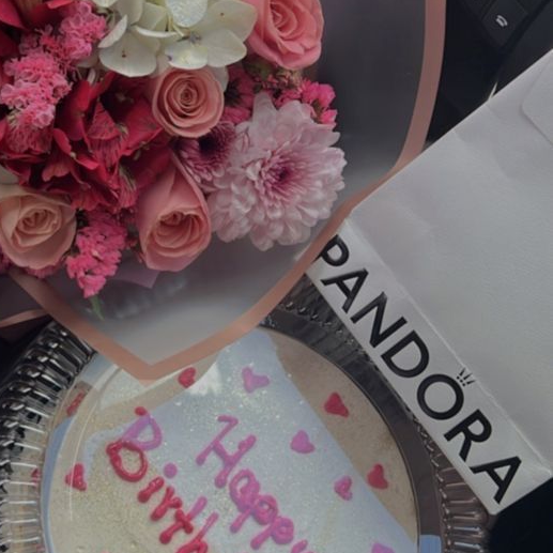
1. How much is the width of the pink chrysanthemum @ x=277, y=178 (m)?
approx. 0.06 m
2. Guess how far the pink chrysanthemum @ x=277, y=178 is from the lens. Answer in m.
approx. 0.69 m
